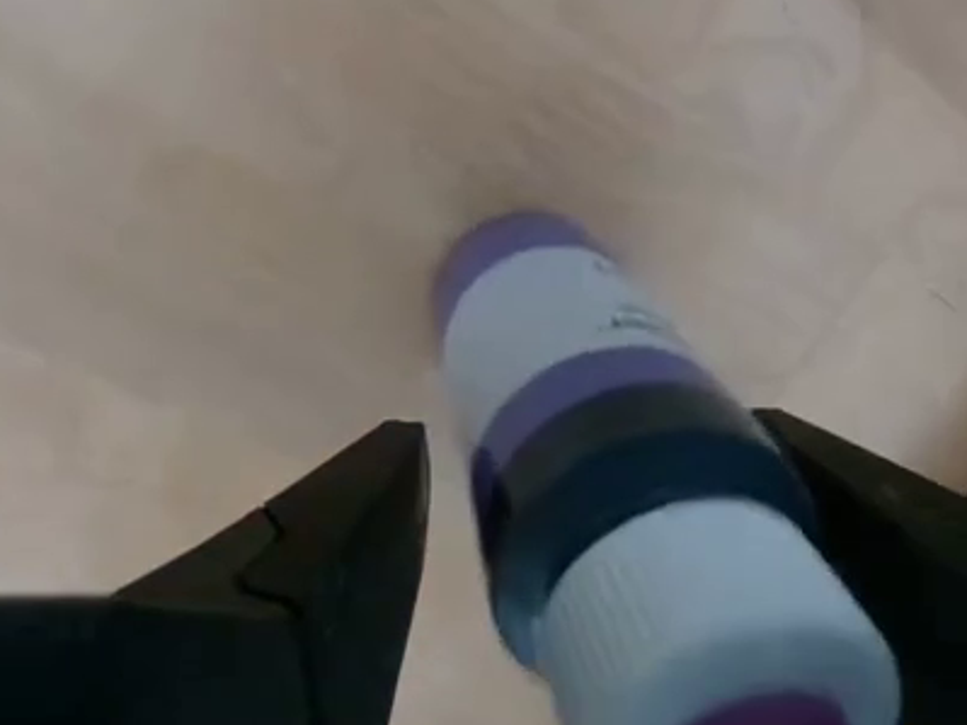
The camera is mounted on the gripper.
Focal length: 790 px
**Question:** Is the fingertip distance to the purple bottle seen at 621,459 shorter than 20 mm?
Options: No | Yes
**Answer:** No

